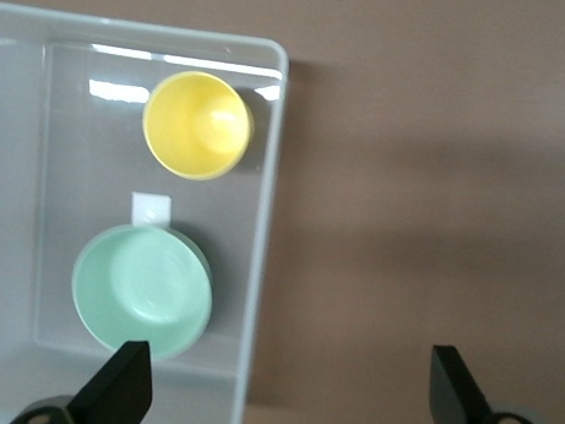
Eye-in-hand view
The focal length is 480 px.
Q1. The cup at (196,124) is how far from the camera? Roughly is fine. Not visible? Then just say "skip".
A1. 42 cm.

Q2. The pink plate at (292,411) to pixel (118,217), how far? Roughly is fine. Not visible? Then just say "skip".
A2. skip

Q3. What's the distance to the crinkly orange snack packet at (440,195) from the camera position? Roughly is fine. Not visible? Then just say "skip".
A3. skip

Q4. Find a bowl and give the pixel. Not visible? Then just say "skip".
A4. (142,291)

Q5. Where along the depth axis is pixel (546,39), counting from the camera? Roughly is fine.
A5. 38 cm.

